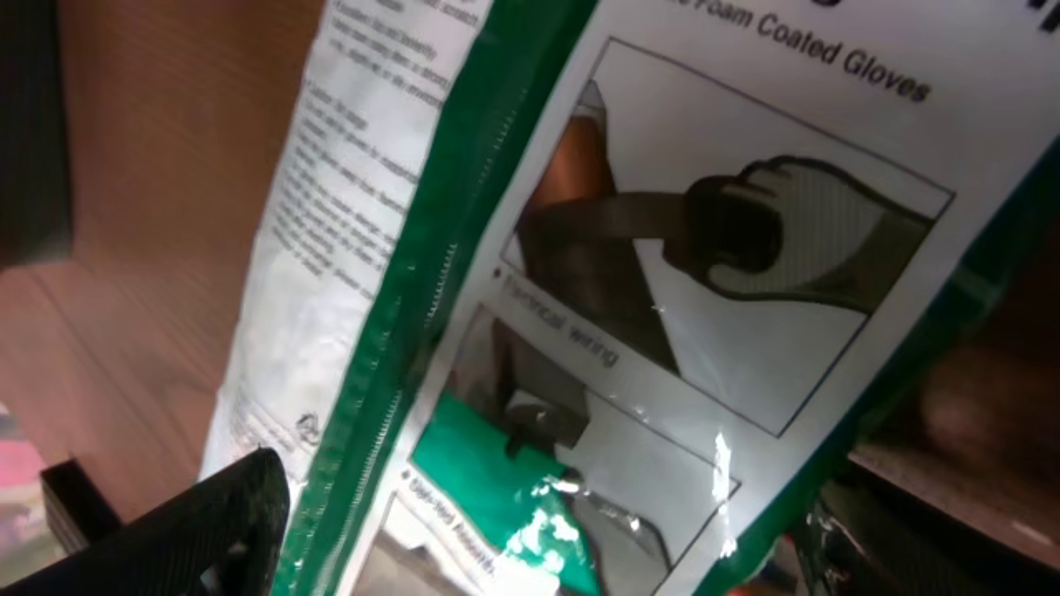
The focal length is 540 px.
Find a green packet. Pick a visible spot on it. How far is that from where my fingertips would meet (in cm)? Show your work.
Where the fingertips would meet: at (524, 492), depth ≈ 9.5 cm
Green packet: at (631, 250), depth ≈ 8.1 cm
Ahead = object depth - fingertip depth = 8.1 - 9.5 = -1.4 cm
Right of the fingertips ≈ 1.6 cm
Down from the fingertips ≈ -4.2 cm
Distance = √(ahead² + right² + down²) = √((-1.4)² + 1.6² + (-4.2)²) = 4.7 cm
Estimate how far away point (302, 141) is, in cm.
12.4
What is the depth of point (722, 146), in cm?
7.4
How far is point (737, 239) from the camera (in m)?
0.075
